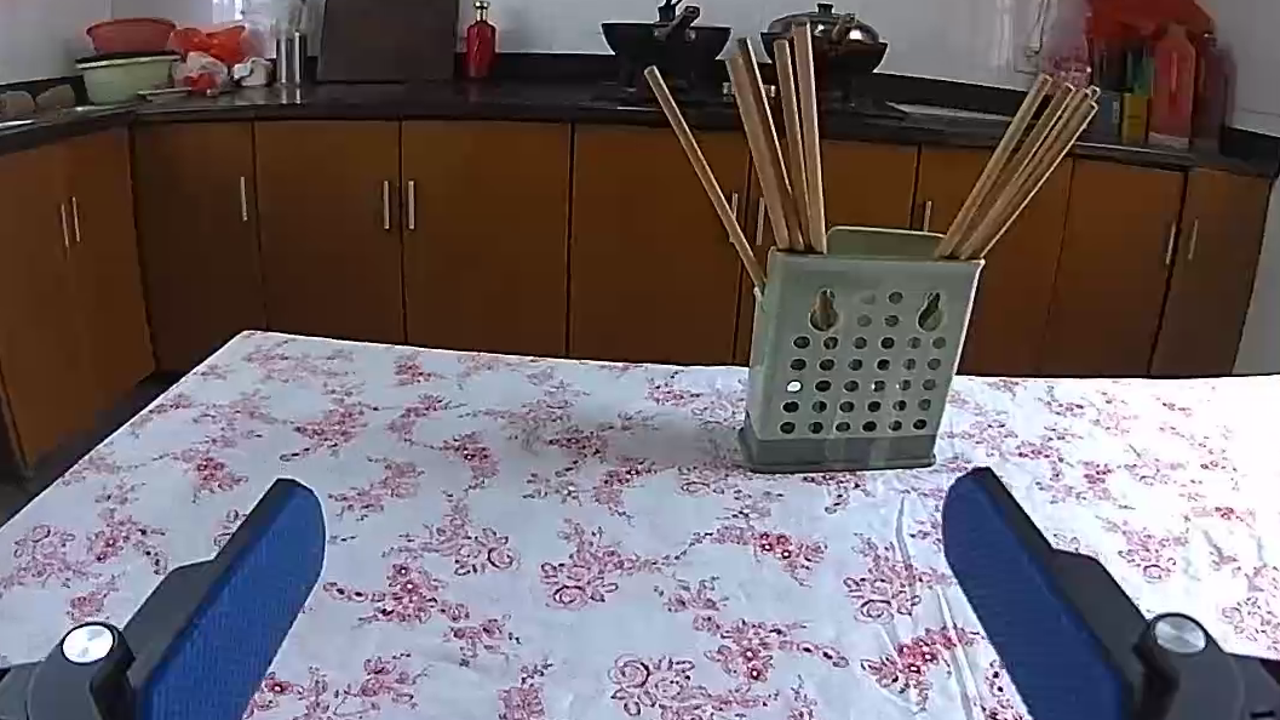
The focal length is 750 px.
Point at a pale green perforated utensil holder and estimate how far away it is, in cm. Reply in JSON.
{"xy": [855, 329], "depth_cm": 41.5}
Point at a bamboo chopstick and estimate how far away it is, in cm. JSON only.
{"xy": [976, 198], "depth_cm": 38.2}
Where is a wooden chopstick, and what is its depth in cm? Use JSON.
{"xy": [741, 67], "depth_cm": 33.5}
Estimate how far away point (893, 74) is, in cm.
201.8
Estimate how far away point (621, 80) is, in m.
1.86
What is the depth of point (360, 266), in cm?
160.8
